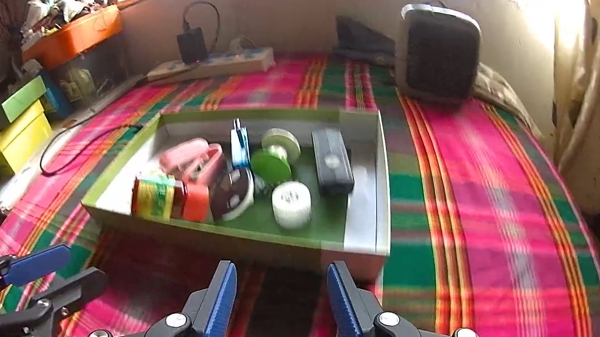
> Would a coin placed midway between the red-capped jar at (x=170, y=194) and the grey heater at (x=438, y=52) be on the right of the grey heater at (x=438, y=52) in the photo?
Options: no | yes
no
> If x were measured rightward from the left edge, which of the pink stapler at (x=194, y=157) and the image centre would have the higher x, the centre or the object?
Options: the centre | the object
the centre
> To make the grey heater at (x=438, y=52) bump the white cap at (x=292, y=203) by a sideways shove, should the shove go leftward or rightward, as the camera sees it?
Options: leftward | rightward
leftward
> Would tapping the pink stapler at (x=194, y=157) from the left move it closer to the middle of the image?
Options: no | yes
yes
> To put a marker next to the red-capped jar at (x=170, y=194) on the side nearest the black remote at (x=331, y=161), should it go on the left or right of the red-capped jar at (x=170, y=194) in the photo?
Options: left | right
right
